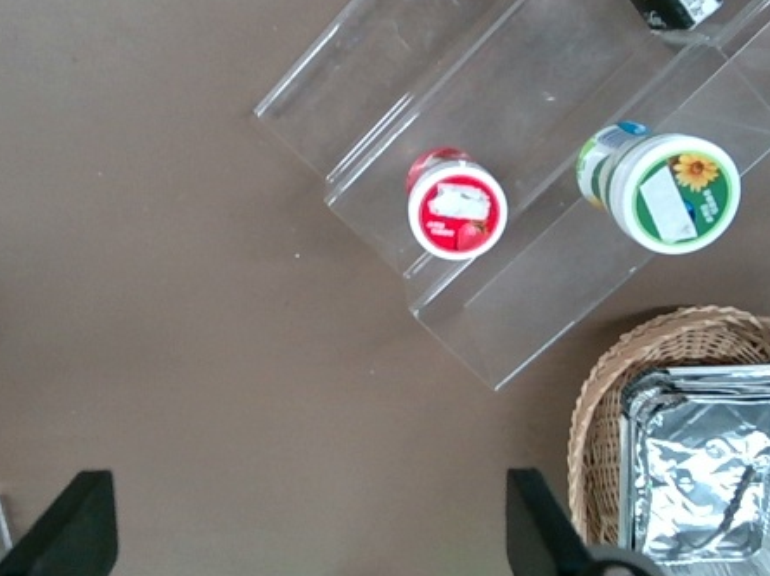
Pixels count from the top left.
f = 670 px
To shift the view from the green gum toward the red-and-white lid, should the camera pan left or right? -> Left
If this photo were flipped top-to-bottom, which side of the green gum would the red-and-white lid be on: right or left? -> Left
